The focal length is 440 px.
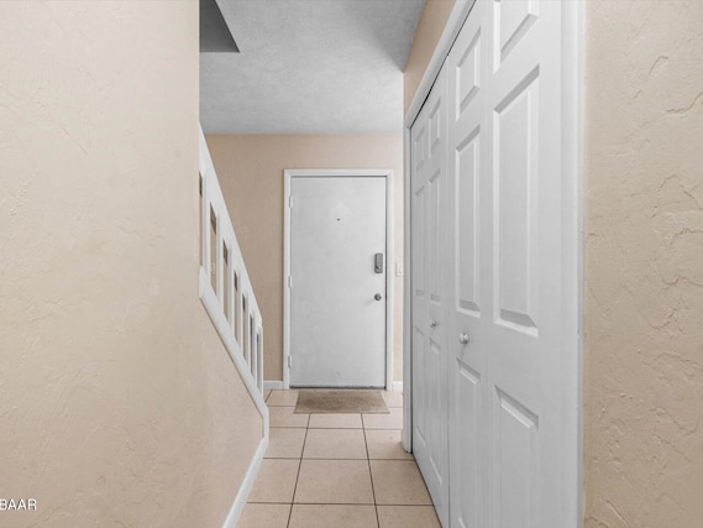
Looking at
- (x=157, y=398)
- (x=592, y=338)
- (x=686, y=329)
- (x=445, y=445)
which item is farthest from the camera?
(x=445, y=445)

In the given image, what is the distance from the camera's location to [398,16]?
230 centimetres

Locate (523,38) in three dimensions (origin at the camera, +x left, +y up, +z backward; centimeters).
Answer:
(-42, 55, -108)

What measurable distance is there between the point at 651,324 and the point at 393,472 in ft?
6.83

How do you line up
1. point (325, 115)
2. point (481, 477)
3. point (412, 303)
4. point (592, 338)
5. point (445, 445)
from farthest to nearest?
point (325, 115) → point (412, 303) → point (445, 445) → point (481, 477) → point (592, 338)

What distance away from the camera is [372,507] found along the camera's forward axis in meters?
2.10

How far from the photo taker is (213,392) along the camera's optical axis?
165 cm

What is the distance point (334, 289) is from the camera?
13.9 feet

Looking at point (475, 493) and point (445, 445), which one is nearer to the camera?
point (475, 493)

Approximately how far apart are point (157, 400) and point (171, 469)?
0.24 m

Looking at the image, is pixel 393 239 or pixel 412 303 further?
pixel 393 239

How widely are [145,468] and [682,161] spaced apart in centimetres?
123

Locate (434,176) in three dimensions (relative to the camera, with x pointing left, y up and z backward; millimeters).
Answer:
(-375, 399, -2014)

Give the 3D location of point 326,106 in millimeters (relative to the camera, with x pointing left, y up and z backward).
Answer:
(200, 1253, -3501)

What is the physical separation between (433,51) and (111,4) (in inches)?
58.2

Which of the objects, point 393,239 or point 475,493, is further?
point 393,239

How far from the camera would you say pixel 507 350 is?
1.19 m

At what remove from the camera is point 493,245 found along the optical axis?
50.1 inches

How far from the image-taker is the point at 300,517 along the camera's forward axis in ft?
6.55

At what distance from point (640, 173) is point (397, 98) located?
289 centimetres

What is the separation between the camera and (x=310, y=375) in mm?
4214

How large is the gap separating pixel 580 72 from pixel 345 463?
235cm

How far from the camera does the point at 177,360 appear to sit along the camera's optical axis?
1.26m
